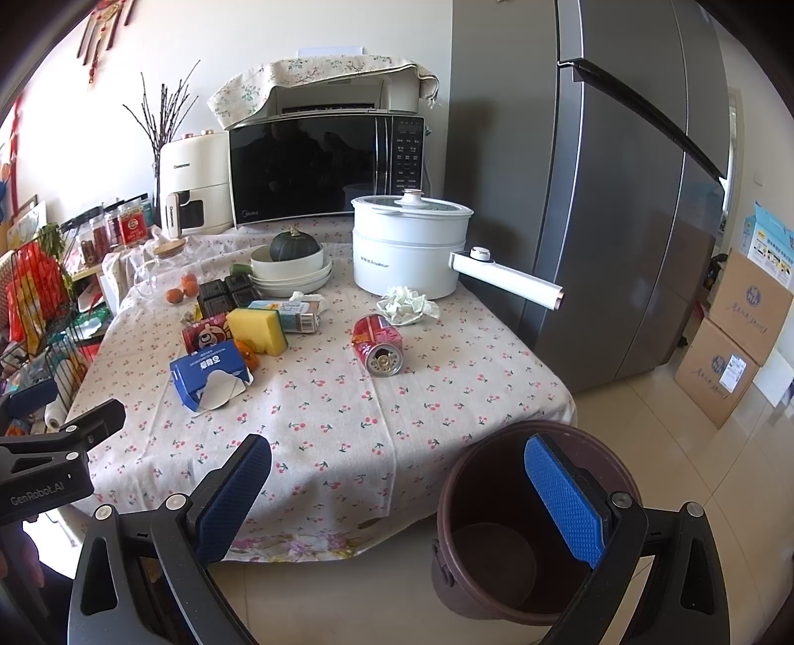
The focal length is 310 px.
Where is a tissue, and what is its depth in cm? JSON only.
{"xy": [401, 305], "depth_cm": 47.1}
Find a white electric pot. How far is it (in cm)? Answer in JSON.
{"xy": [409, 240], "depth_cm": 48.8}
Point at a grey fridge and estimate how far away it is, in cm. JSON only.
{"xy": [588, 135], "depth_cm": 34.8}
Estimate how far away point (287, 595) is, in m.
0.38
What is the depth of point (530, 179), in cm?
50.8
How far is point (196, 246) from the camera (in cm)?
62.4
